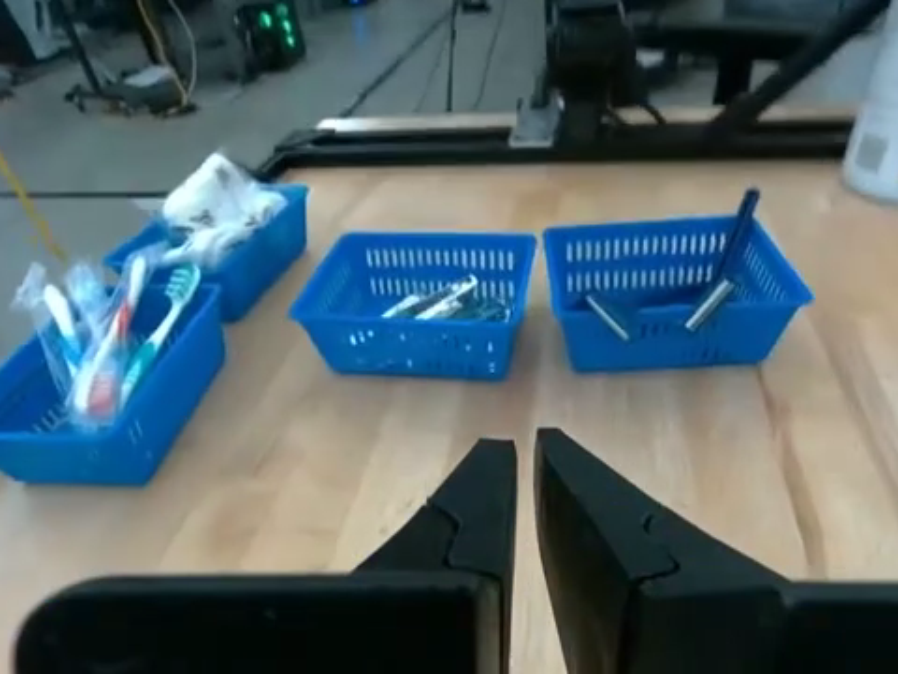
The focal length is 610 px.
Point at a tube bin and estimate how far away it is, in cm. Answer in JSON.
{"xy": [401, 347], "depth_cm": 39.5}
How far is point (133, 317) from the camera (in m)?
0.418
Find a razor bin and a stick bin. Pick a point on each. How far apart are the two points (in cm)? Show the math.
Razor bin: at (680, 328), depth ≈ 36.5 cm
Stick bin: at (64, 440), depth ≈ 32.8 cm
Difference across the image ≈ 35.4 cm
Depth difference = 36.5 - 32.8 = 3.7 cm
Straight-line distance = √(difference across the image² + depth difference²) = √(35.4² + 3.7²) = 35.6 cm
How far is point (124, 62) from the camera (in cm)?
455.5
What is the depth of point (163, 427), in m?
0.377
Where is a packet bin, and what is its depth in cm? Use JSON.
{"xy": [274, 236], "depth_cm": 51.6}
